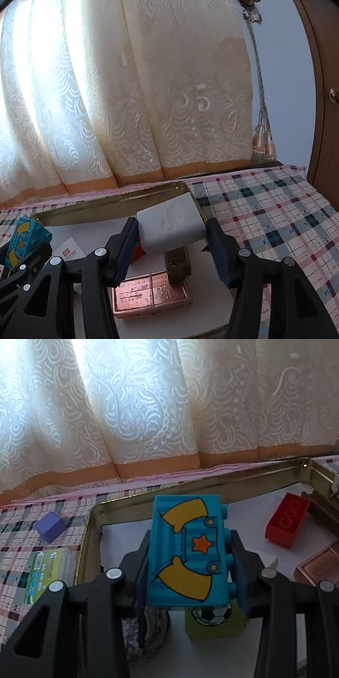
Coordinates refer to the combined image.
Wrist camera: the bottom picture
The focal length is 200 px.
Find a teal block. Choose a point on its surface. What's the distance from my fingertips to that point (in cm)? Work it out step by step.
Where the fingertips would meet: pixel (191, 537), depth ~ 13.1 cm
Teal block: pixel (187, 552), depth ~ 9.3 cm
Forward = object depth - fingertip depth = 9.3 - 13.1 = -3.8 cm
Right of the fingertips ~ -0.2 cm
Down from the fingertips ~ -0.2 cm
Straight-line distance = sqrt(forward**2 + right**2 + down**2) = sqrt((-3.8)**2 + (-0.2)**2 + (-0.2)**2) = 3.8 cm
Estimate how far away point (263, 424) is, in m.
0.315
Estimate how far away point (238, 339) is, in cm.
22.3
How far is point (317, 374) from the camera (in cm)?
25.7
